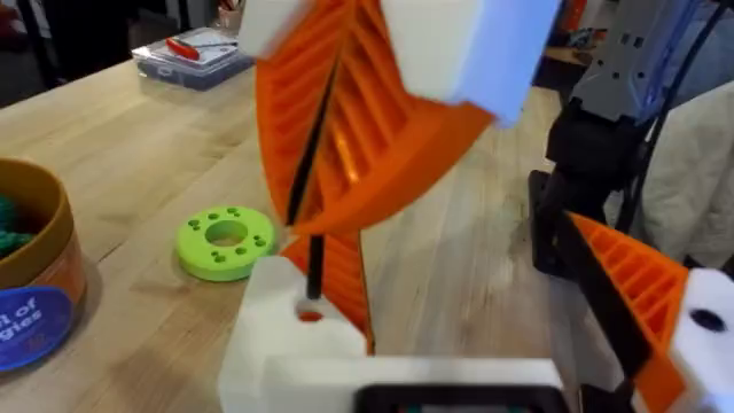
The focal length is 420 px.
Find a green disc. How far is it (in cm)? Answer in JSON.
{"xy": [225, 236], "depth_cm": 40.4}
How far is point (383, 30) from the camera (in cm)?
12.0
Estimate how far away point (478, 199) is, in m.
0.513
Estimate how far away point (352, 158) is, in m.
0.128
